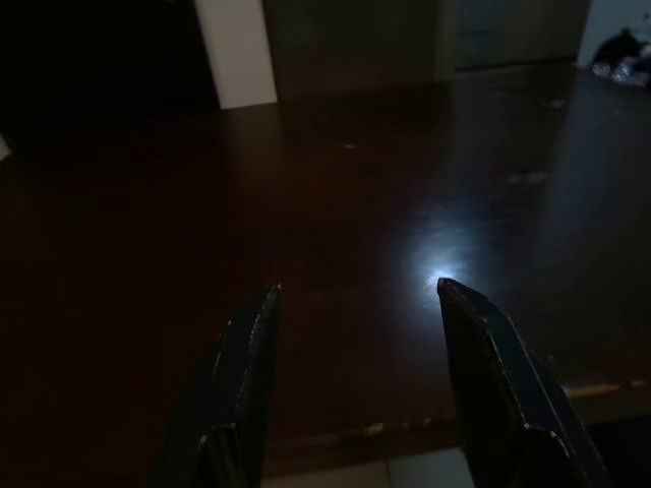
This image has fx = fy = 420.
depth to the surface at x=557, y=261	30.3 cm.
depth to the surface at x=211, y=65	86.7 cm.
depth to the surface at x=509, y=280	29.2 cm.
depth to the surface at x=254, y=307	9.3 cm.
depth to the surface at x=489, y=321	8.3 cm.
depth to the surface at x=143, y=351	27.1 cm.
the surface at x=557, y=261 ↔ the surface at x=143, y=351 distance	29.7 cm.
